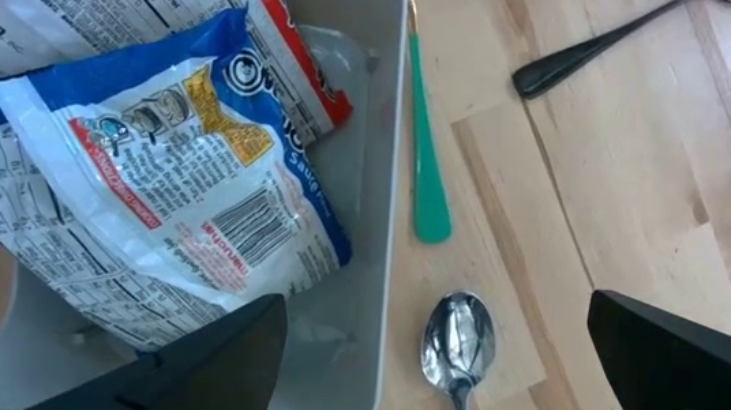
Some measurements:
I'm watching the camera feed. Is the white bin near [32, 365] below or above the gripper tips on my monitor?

below

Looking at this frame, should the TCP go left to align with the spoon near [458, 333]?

no

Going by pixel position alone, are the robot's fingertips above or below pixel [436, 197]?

below

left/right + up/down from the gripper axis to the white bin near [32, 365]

15.1cm left, 4.6cm down

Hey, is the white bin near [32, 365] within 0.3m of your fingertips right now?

yes

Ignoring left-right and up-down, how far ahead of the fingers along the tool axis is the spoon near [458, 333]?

approximately 9.9cm

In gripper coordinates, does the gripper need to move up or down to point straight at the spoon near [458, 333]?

down

